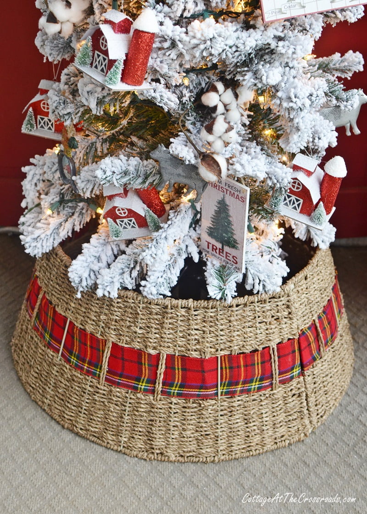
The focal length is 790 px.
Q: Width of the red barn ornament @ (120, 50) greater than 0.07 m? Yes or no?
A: yes
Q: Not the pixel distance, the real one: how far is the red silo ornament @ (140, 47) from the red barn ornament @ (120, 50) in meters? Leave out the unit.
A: 0.03
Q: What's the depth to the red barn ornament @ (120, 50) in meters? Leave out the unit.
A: 1.33
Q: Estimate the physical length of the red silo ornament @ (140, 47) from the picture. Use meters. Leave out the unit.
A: 0.13
